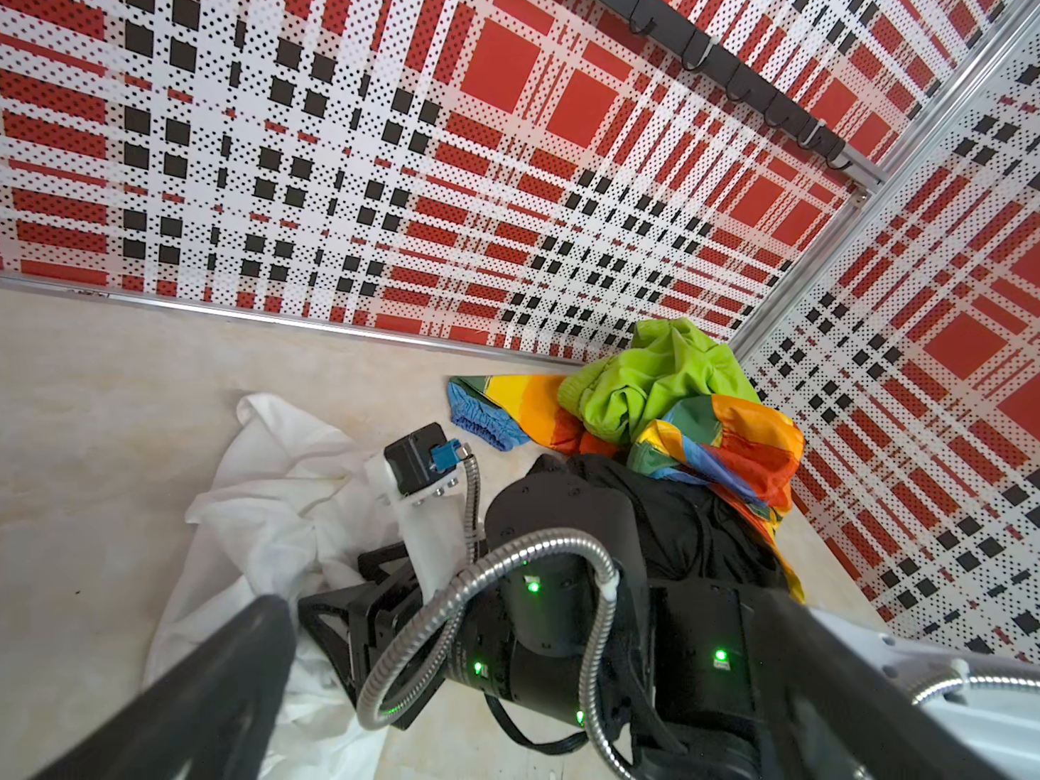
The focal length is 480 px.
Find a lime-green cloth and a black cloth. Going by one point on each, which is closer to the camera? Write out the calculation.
Lime-green cloth: at (674, 364), depth ~ 62.5 cm
Black cloth: at (697, 541), depth ~ 50.6 cm
Depths: 50.6 < 62.5
Closer to the camera: black cloth
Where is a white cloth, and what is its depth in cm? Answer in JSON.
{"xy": [285, 518], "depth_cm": 37.2}
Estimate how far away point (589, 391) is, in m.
0.625
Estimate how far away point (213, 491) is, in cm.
39.0
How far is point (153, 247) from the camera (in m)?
0.524
